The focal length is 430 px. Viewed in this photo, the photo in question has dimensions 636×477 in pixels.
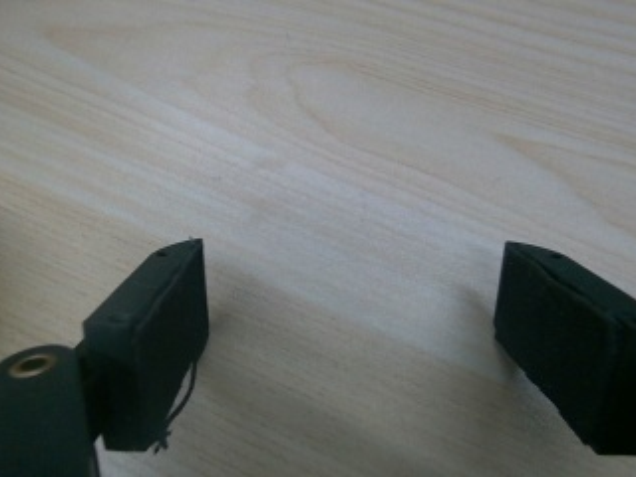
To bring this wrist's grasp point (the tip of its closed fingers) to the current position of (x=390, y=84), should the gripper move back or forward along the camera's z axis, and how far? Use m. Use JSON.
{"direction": "forward", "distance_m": 0.029}

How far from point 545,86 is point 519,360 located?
0.099 metres

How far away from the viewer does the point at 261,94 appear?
0.139 metres

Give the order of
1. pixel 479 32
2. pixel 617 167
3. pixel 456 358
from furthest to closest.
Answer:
pixel 479 32, pixel 617 167, pixel 456 358

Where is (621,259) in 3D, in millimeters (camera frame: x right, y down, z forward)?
(82, 6, 117)

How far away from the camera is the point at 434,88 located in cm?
14.1

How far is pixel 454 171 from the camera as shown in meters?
0.128

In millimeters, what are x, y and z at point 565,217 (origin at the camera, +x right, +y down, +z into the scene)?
(70, -6, 122)

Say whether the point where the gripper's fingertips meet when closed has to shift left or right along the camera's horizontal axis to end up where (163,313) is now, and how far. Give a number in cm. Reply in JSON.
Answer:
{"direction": "left", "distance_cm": 3.3}

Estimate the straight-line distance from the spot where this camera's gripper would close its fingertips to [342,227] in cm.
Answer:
1.3

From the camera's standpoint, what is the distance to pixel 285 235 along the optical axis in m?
0.118

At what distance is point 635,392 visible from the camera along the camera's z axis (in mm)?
65

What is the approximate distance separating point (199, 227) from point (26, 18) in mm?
111

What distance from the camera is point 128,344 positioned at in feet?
0.201

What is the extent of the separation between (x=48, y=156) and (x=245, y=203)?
6.3cm

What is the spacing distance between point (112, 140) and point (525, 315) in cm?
12.2

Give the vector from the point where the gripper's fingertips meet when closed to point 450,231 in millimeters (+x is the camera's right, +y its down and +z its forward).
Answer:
(29, -10, 7)

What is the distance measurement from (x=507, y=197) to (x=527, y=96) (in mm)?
40

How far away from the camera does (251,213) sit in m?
0.121

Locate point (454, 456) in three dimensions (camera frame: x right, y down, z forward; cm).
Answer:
(3.0, 4.9, 9.6)

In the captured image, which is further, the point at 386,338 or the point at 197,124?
the point at 197,124

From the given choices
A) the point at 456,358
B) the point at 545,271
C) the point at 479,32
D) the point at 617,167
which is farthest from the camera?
the point at 479,32

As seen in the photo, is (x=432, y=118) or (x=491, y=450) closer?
(x=491, y=450)

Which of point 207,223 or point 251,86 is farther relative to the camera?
point 251,86

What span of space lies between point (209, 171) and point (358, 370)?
0.229ft

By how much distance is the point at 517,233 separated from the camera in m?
0.120

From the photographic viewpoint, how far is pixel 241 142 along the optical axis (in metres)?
0.131
